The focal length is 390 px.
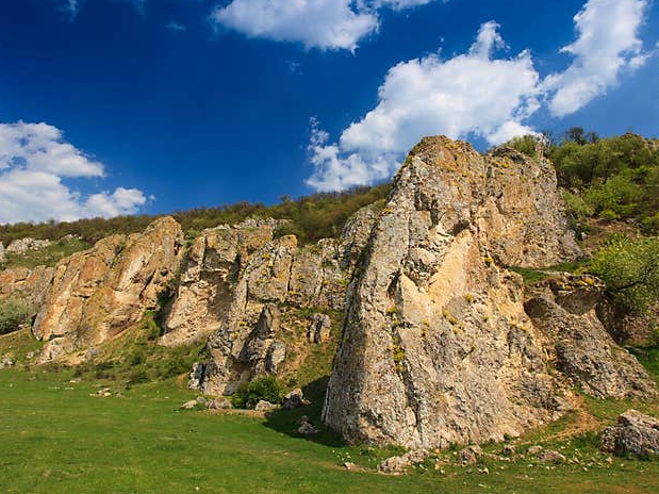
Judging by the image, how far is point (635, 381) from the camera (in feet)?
64.7

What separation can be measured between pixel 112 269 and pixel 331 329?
119ft

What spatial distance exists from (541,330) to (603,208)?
105ft

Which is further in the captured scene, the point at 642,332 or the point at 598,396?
the point at 642,332

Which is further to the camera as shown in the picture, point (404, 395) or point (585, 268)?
point (585, 268)

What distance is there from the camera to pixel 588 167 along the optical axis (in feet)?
178

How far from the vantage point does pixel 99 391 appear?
31833mm

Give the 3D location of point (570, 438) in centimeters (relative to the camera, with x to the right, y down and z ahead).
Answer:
(963, 766, 1621)

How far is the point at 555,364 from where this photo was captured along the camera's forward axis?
20.0 metres

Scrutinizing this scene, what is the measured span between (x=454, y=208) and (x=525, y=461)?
11.5 meters

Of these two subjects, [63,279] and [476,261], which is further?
[63,279]

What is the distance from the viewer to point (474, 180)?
22.6 meters

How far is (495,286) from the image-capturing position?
20.4m

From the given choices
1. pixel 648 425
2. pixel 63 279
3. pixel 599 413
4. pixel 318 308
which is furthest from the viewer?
pixel 63 279

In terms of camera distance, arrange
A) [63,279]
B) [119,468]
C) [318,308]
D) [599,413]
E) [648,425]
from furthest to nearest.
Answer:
1. [63,279]
2. [318,308]
3. [599,413]
4. [648,425]
5. [119,468]

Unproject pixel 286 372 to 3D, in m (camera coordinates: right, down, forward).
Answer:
(-3.24, 9.33, 29.31)

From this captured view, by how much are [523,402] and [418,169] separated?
1229 centimetres

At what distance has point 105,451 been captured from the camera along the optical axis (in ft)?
45.8

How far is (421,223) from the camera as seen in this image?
64.3ft

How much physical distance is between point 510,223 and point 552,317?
17527 millimetres

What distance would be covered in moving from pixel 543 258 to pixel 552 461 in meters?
25.0

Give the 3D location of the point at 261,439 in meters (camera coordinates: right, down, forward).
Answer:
(-3.21, 8.94, 18.30)

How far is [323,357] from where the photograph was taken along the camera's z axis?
30.0 meters
